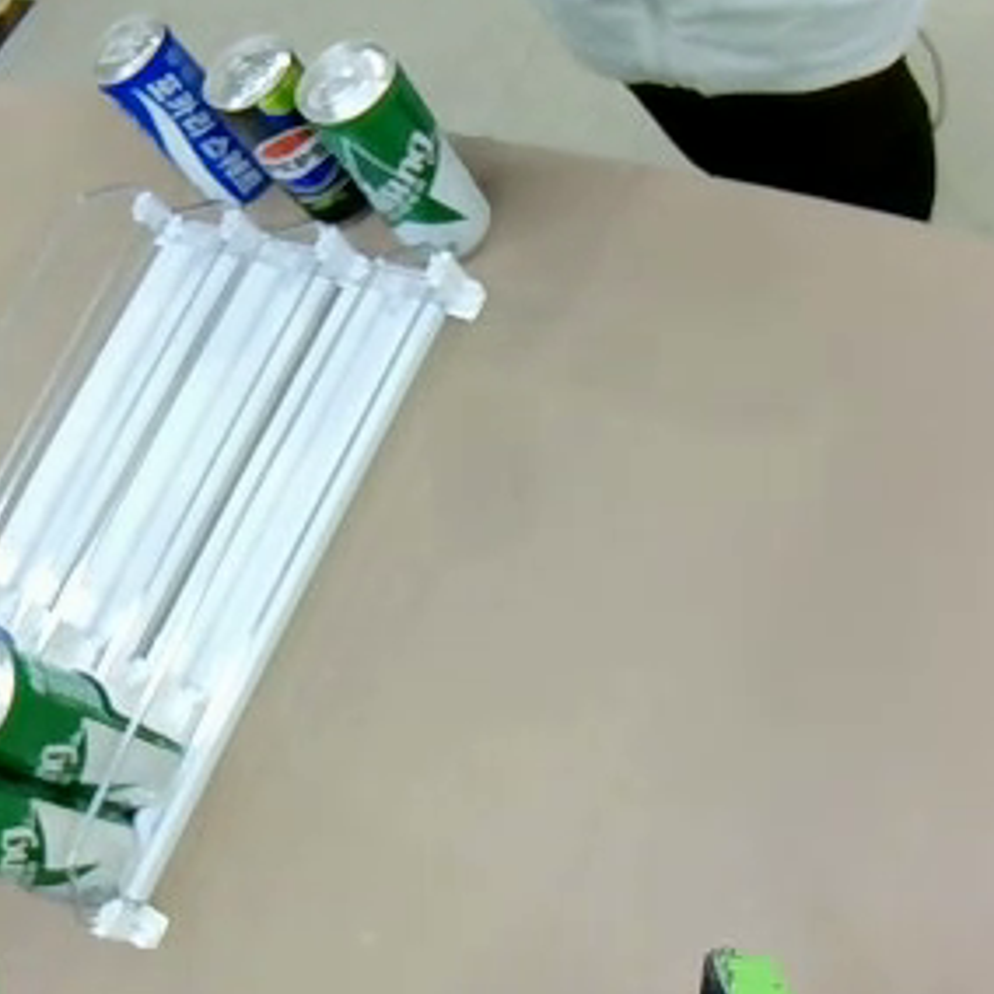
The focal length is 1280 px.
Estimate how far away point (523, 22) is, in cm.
190.5
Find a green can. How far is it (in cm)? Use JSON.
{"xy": [365, 110], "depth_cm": 56.7}
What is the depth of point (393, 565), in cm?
62.8
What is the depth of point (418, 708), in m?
0.60
